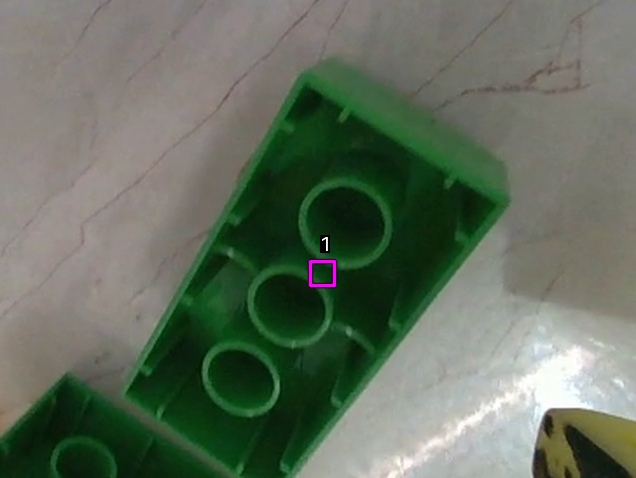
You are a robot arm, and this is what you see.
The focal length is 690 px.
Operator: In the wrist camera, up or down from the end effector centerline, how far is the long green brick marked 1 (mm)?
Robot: up: 17 mm
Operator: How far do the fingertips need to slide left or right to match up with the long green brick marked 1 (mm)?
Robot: right: 10 mm
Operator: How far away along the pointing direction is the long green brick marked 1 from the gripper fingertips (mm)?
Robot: 16 mm
